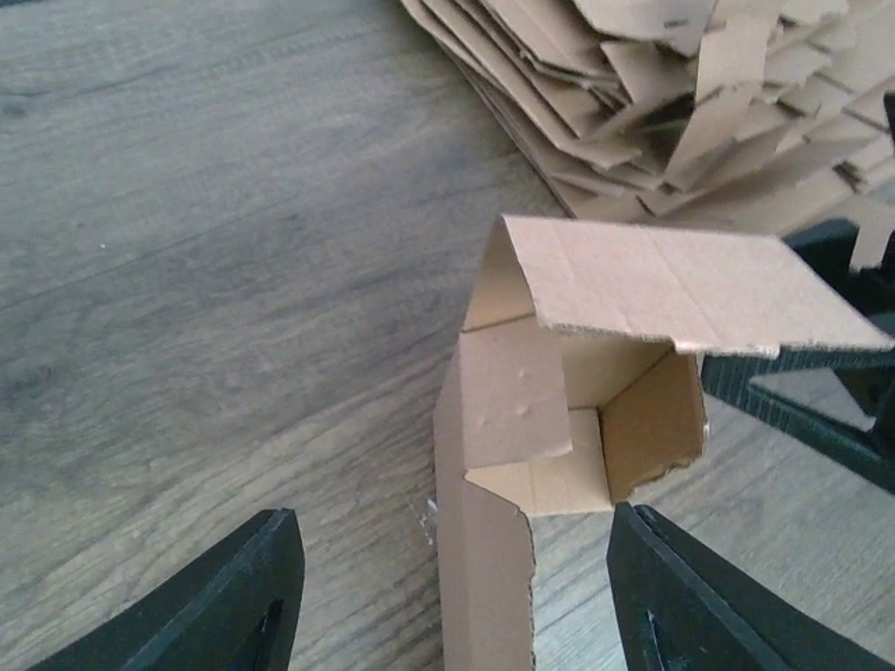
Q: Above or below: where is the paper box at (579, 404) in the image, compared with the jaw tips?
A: Above.
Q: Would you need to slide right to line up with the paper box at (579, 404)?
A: Yes.
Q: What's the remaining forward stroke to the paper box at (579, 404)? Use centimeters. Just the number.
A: 19
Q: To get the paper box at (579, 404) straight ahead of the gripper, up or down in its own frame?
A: down
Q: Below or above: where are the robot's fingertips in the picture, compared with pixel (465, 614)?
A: Above.
